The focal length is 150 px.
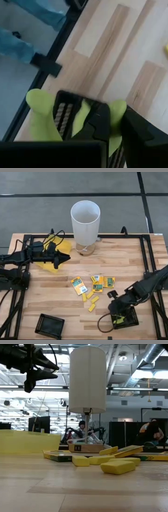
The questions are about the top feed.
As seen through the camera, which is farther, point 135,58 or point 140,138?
point 135,58

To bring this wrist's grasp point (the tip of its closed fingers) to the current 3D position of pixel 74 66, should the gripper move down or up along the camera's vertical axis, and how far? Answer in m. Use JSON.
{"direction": "up", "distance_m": 0.048}

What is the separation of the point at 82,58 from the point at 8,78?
876 millimetres

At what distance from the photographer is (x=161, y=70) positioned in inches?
8.84

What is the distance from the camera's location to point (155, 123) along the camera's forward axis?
21.8cm

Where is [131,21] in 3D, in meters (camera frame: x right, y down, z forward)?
(0.081, -0.106, 0.246)

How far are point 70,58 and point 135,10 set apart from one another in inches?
5.40

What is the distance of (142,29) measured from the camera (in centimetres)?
24.0

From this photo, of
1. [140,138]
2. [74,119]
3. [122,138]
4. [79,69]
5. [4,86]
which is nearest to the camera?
[140,138]

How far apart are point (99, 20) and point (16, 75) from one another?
0.846 m

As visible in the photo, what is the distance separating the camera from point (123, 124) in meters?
0.081

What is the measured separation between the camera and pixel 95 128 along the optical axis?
6.9 centimetres

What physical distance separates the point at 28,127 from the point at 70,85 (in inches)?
4.06

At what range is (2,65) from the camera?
1.036 meters

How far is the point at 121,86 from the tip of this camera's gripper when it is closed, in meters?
0.137

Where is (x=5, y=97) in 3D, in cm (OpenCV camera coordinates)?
(-48.1, 8.6, 99.3)

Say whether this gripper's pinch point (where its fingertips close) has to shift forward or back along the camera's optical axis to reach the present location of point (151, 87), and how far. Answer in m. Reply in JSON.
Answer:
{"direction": "forward", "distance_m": 0.119}

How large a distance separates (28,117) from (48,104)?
0.629 feet

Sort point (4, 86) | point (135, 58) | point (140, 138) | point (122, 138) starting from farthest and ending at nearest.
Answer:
point (4, 86)
point (135, 58)
point (122, 138)
point (140, 138)

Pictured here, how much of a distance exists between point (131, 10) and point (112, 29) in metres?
0.045

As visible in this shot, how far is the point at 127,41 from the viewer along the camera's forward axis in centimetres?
24.4

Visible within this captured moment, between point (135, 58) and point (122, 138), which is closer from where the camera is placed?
point (122, 138)

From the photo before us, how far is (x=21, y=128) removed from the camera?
0.903 feet

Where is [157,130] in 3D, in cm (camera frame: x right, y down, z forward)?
(3.2, 2.1, 6.3)

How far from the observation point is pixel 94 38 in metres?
0.260

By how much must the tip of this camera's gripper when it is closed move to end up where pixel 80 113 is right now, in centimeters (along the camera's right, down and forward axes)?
(-2.7, 2.1, 10.1)

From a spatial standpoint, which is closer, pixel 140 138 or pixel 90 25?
pixel 140 138
